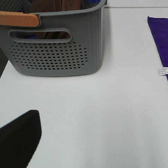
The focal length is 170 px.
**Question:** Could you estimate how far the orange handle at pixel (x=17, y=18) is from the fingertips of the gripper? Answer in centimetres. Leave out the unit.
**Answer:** 27.0

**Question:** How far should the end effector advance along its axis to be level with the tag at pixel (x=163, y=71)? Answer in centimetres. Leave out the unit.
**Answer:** 33.8

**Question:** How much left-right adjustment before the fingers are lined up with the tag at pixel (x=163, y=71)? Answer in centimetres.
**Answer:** right 15.0

